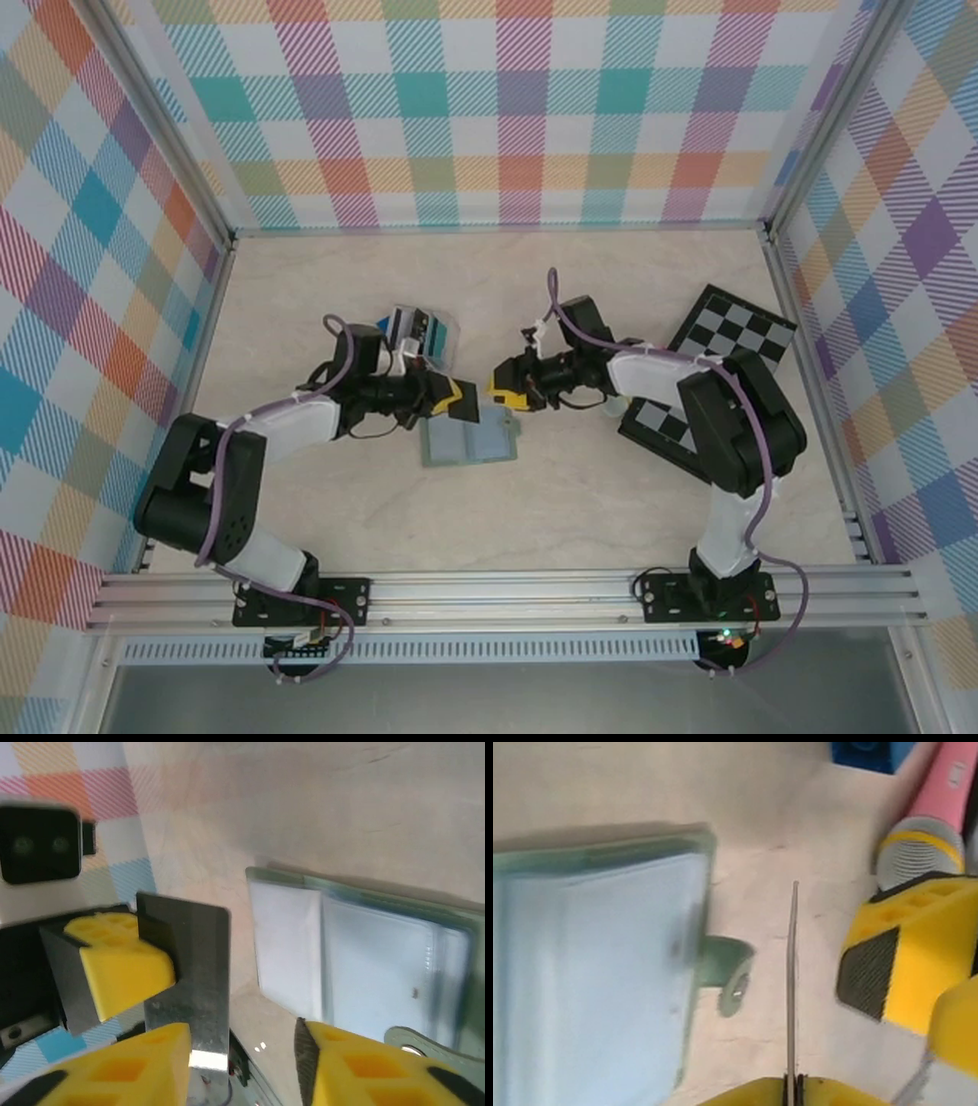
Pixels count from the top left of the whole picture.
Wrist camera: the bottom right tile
Please identify which of the point at (x=765, y=758) and the card holder at (x=524, y=1011) is nearest the camera.

The card holder at (x=524, y=1011)

Give me the range from the camera to the point at (x=565, y=1028). Use centimetres.

About 16.3 centimetres

The point at (x=956, y=851) and the point at (x=615, y=972): which one is nearer to the camera?

The point at (x=615, y=972)

Could you estimate how far the point at (x=708, y=1080) is from the camera in centimetres?

About 26.0 centimetres

At what distance from the camera does the point at (x=962, y=765) appear in centimetres?

About 36.0 centimetres

